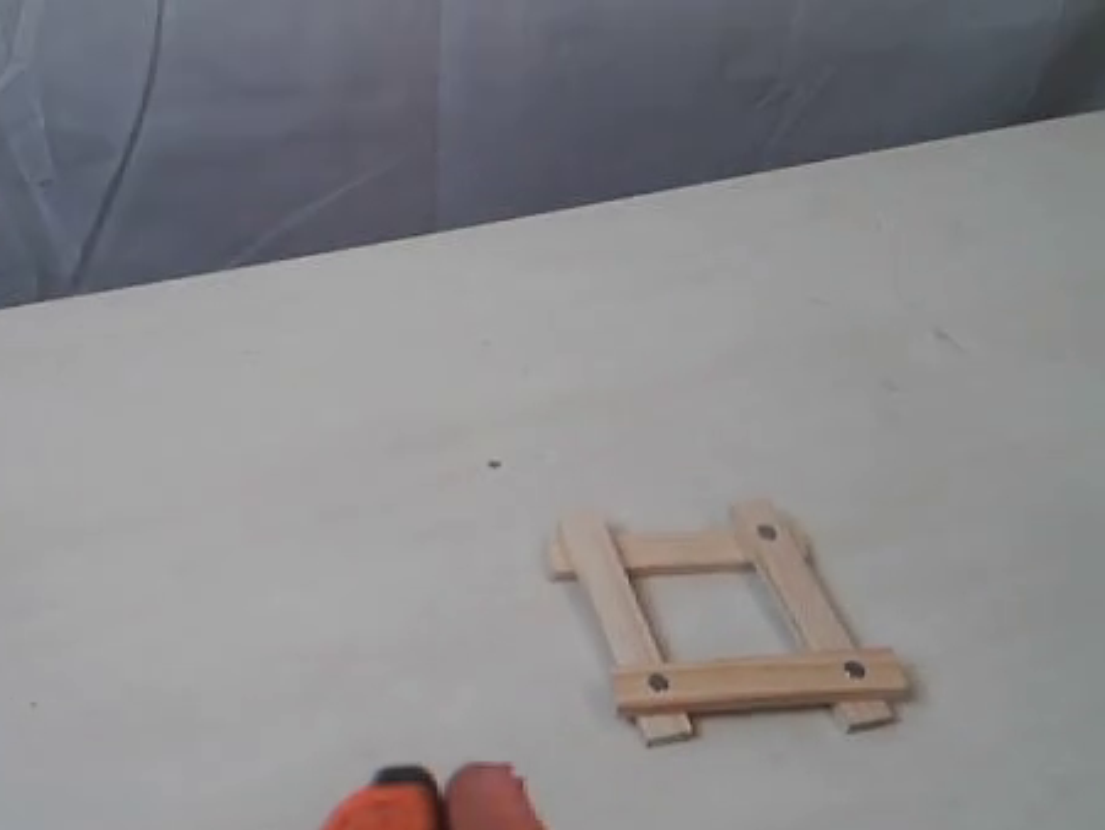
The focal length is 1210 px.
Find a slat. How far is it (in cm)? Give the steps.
Pixel: (843, 676)
Opposite edges: (614, 694), (903, 672)
Apparent size = √((903 - 614)² + (694 - 672)²) = 290 px
Physical size ≈ 11.0 cm
Distance = focal length × physical size / apparent size = 1210 × 11.0 / 290 = 45.9 cm
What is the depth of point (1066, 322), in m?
0.66
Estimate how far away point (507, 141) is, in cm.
82.4
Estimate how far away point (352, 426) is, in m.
0.57
